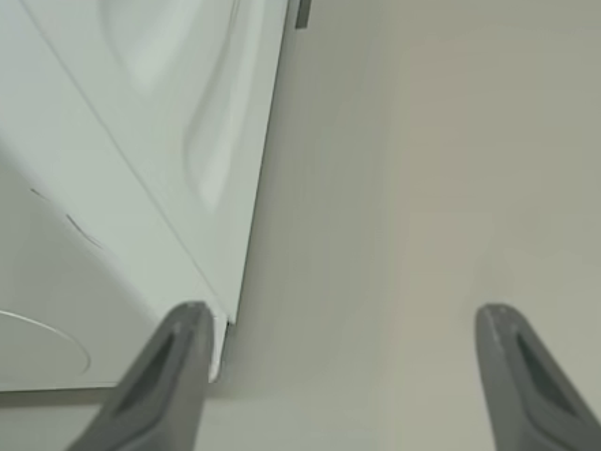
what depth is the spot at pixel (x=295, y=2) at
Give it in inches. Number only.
28.5
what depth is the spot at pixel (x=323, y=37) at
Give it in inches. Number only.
26.2
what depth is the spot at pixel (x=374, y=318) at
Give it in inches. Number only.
17.1
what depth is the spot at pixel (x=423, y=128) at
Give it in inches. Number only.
21.4
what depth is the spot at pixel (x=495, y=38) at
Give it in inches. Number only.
23.5
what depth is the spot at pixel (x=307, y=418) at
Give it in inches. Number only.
15.6
